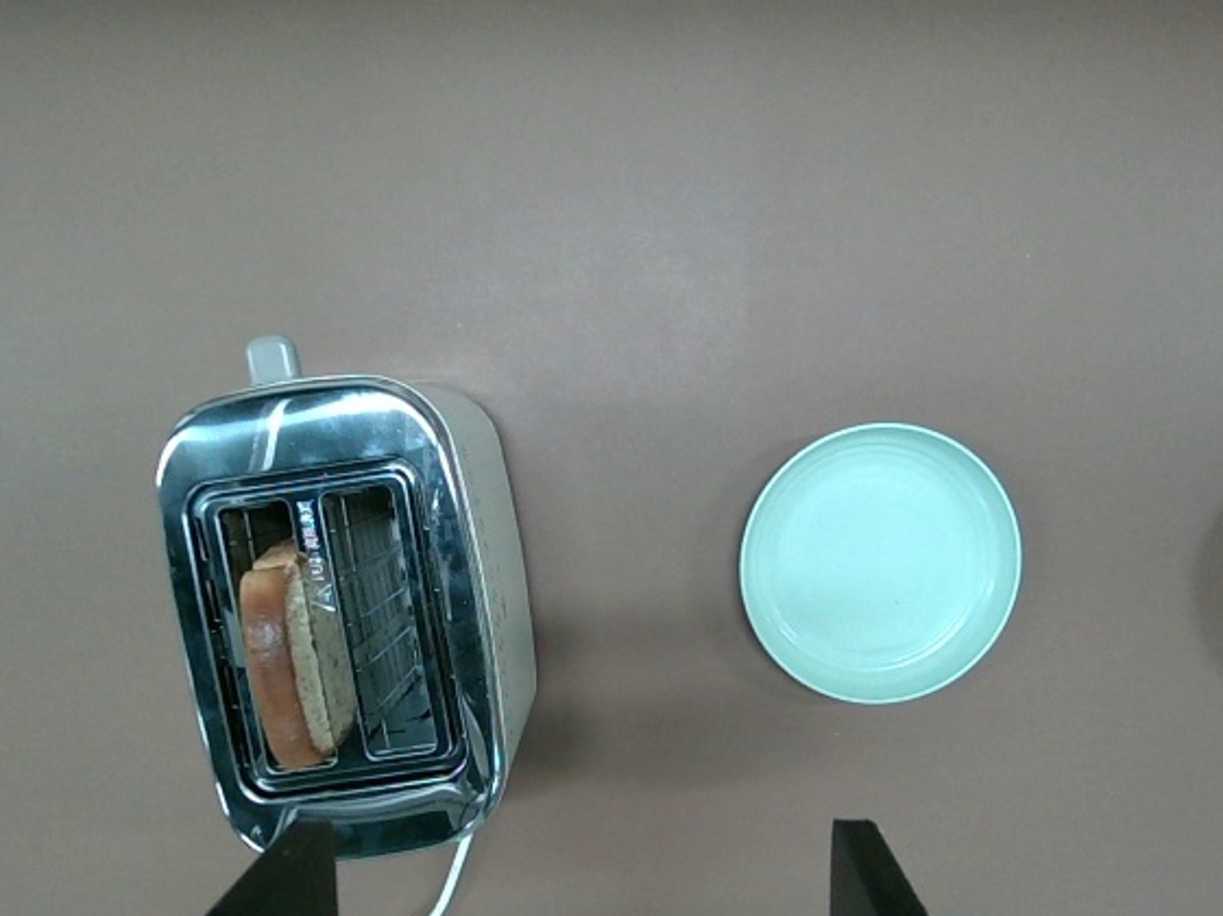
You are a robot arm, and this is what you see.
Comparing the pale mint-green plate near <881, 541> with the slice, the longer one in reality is the pale mint-green plate.
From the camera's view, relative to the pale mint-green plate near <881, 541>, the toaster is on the left.
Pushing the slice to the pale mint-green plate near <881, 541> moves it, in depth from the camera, farther
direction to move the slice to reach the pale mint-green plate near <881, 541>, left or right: right
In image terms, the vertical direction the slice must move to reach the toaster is up.
